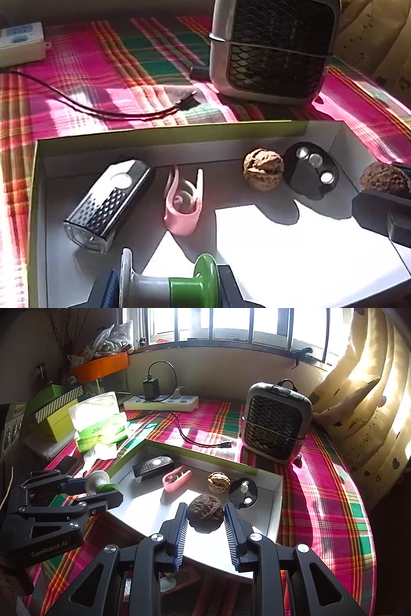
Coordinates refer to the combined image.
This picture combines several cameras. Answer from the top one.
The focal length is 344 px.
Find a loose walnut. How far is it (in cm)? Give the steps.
Location: (262, 162)
Endpoints: (256, 189), (267, 150)
Size in the image = sqrt((267 - 256)^2 + (189 - 150)^2) = 41 px
Real size ≈ 2.8 cm
Distance = focal length * real size / size in the image = 344 * 2.8 / 41 = 23.5 cm
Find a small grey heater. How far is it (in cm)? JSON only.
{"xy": [275, 43], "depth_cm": 27.4}
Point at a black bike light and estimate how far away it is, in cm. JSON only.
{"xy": [109, 204], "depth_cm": 19.1}
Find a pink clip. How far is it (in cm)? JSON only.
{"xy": [184, 195], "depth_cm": 21.4}
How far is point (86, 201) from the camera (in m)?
0.192
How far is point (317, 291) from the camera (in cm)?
18.4
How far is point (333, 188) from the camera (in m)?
0.227
